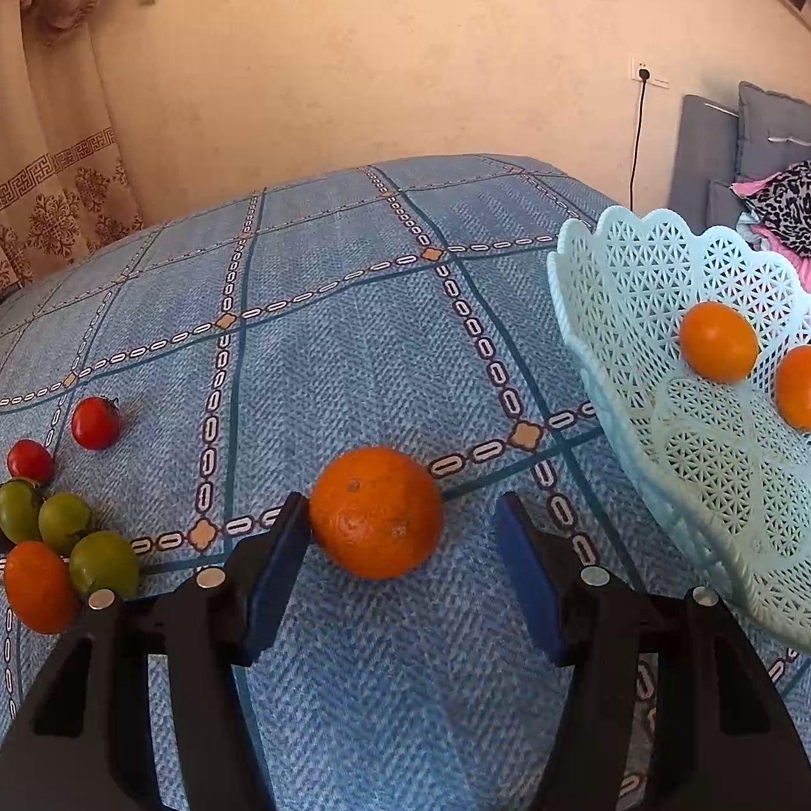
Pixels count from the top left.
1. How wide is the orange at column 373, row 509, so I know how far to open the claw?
3.6 centimetres
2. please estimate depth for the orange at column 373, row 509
9.9 centimetres
